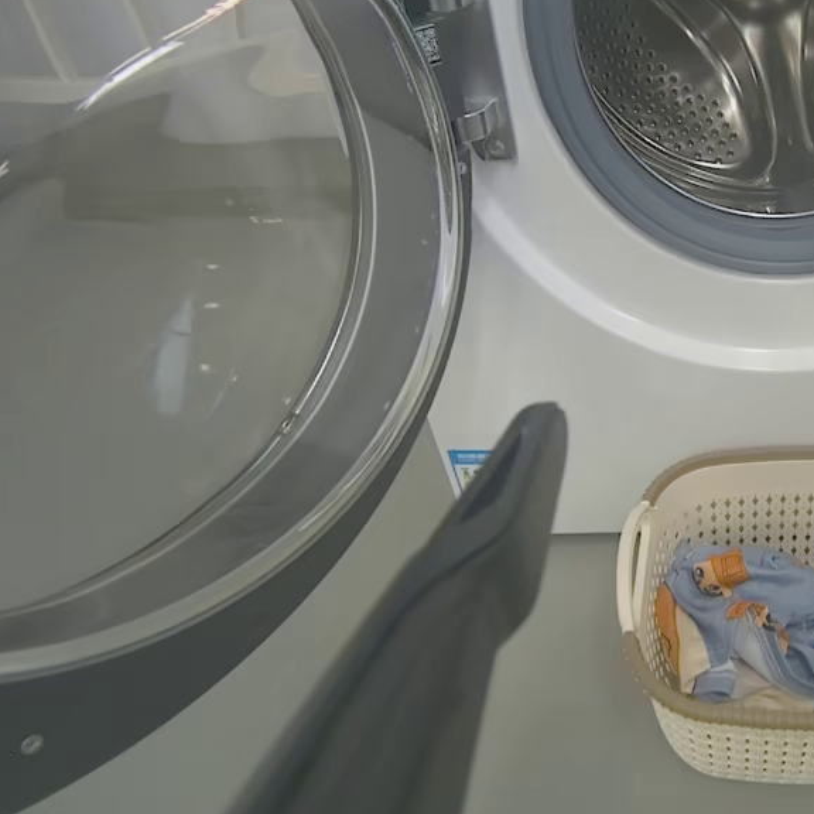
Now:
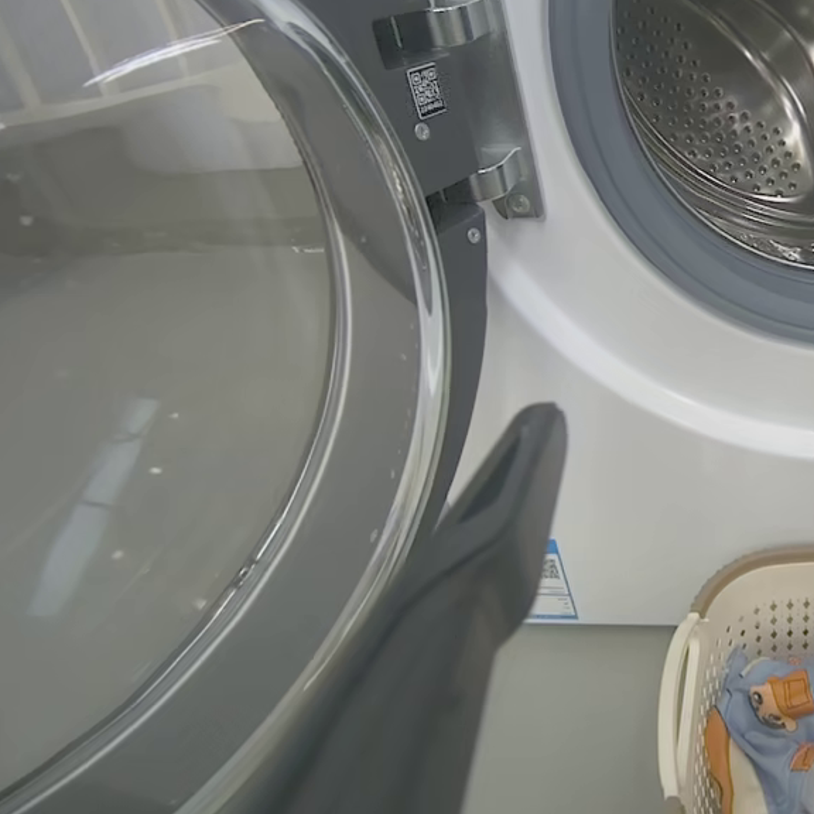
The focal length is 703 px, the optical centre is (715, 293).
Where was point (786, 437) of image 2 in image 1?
[721, 352]
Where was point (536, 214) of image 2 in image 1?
[509, 157]
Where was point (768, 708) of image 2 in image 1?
[708, 580]
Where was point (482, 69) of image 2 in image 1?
[467, 33]
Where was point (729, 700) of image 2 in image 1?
[676, 577]
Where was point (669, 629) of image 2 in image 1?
[621, 537]
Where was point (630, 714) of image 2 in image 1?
[588, 605]
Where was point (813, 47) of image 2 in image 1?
[746, 28]
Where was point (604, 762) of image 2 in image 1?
[566, 643]
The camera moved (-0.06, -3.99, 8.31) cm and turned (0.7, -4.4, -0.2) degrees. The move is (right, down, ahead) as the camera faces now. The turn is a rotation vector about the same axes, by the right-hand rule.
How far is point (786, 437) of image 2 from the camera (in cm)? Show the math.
Same point in image 1: (721, 352)
Lens distortion: small
Corrected for the turn = (721, 352) rotated by (-0.7, 4.4, 0.2) degrees = (775, 361)
Disparity in y = 361 - 437 = -76 px
Pixels from centre = 361 - 293 = 68 px
Depth = (focal length * move down - pixels from centre * move ahead) / disparity = (703 * (-3.99) - 68 * 8.31) / (-76) = (-2804.97 - 565.08) / (-76) = -3370.05 / (-76) = 44.3 cm
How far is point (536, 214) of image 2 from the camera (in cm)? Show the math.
Same point in image 1: (509, 157)
Lens distortion: small
Corrected for the turn = (509, 157) rotated by (-0.7, 4.4, 0.2) degrees = (567, 168)
Disparity in y = 168 - 214 = -46 px
Pixels from centre = 168 - 293 = -125 px
Depth = (focal length * move down - pixels from centre * move ahead) / disparity = (703 * (-3.99) - (-125) * 8.31) / (-46) = (-2804.97 - (-1038.75)) / (-46) = -1766.22 / (-46) = 38.4 cm
